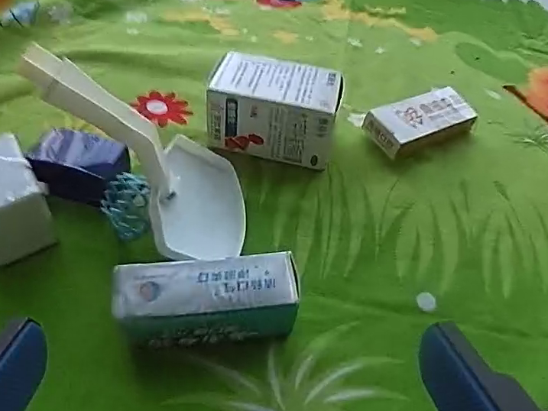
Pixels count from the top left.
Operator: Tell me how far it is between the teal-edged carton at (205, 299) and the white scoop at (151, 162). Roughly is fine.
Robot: Around 0.06 m
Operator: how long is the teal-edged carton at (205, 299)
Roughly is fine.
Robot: Around 0.07 m
